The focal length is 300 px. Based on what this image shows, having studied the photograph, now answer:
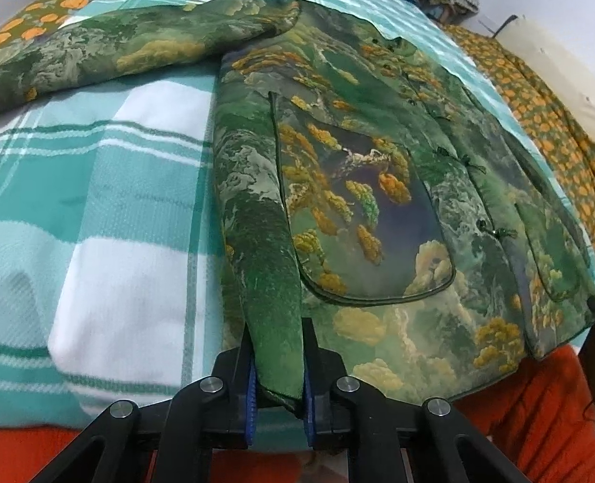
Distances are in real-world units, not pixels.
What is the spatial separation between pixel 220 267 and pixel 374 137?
165mm

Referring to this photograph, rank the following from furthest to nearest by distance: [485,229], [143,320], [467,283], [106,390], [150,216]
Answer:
1. [485,229]
2. [467,283]
3. [150,216]
4. [143,320]
5. [106,390]

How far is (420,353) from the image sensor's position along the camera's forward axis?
14.6 centimetres

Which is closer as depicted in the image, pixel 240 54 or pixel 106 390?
pixel 106 390

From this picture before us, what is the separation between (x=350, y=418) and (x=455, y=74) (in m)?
0.936

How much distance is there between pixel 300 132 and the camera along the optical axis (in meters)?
0.193

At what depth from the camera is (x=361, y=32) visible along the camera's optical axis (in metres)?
0.402

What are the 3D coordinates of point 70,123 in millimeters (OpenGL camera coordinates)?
(-167, 92, -162)

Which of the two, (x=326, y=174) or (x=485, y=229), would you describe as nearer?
(x=326, y=174)

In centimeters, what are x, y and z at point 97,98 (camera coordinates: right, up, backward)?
(-16.0, 12.1, -18.2)

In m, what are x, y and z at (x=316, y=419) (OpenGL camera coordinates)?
(0.005, -0.044, -0.065)

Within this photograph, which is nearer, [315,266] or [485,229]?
[315,266]

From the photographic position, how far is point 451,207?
0.221m

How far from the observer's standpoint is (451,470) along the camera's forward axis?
4.2 centimetres

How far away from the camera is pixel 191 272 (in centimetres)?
15.0

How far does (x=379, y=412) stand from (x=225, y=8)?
1.429 feet

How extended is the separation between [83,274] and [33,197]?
6.8 cm

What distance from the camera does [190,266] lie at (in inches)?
5.95

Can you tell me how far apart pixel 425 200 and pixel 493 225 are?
94 mm

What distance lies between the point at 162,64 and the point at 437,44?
3.462ft

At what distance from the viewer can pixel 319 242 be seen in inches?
6.16

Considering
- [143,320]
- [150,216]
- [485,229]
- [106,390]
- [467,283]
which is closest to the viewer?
[106,390]

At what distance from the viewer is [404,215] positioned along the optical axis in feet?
0.637
